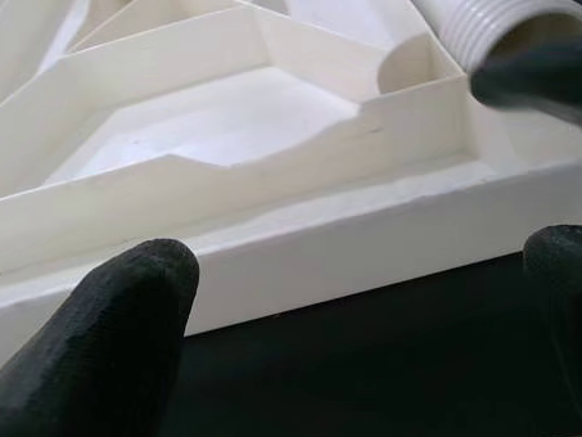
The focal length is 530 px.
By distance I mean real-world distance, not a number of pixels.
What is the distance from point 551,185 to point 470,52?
62mm

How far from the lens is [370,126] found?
17.4 centimetres

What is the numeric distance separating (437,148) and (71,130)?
184 mm

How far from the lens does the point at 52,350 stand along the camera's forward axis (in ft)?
0.218

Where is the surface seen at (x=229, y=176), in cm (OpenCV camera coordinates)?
(-2.1, -1.4, 17.9)

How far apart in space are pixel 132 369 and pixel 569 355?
67 millimetres

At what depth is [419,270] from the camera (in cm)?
16.0

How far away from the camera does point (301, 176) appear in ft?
0.599

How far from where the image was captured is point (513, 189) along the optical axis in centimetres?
14.1

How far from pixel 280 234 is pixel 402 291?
45 millimetres

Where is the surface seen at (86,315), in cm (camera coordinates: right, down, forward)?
(-2.7, 1.3, 7.2)

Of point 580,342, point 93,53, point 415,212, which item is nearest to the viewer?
point 580,342

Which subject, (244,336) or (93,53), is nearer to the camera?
(244,336)

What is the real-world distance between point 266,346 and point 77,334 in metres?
0.100

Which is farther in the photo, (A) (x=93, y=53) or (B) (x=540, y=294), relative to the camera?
(A) (x=93, y=53)

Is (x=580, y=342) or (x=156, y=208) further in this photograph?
(x=156, y=208)

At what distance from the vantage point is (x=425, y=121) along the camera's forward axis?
17.6 cm

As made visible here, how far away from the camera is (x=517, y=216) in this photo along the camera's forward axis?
14.7 centimetres

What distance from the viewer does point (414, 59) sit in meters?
0.203

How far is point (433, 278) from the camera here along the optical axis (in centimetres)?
16.4

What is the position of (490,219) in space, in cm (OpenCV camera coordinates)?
(5.7, 0.0, 14.7)

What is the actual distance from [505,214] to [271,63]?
0.552ft

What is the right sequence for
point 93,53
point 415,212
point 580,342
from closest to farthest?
1. point 580,342
2. point 415,212
3. point 93,53
